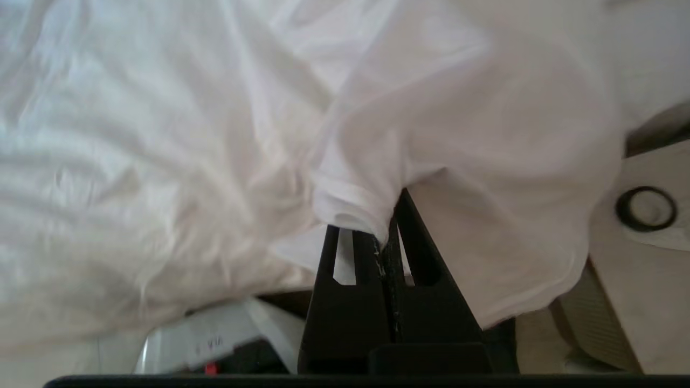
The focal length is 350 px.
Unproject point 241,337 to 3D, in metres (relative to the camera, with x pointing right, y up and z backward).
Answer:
(-0.214, -0.292, -0.702)

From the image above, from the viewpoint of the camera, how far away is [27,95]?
1.504 feet

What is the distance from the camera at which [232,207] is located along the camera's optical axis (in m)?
0.39

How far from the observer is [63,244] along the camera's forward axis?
42.8cm

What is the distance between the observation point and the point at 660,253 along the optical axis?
0.41m

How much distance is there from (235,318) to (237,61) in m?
0.52

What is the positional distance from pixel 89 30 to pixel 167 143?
8.53 inches

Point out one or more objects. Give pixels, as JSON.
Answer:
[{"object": "small dark ring", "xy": [646, 209]}, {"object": "duvet", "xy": [350, 200]}]

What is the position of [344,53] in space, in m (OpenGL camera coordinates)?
(-0.002, 0.152, -0.373)

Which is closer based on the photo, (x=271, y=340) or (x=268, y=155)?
(x=268, y=155)

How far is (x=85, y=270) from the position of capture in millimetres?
447

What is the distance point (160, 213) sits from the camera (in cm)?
40.6

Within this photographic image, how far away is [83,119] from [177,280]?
232 millimetres

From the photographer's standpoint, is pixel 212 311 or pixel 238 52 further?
pixel 212 311

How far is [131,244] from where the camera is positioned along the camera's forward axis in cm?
41.9

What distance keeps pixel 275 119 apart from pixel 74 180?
0.26m

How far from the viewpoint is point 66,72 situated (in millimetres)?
453

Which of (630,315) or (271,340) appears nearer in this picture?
(630,315)
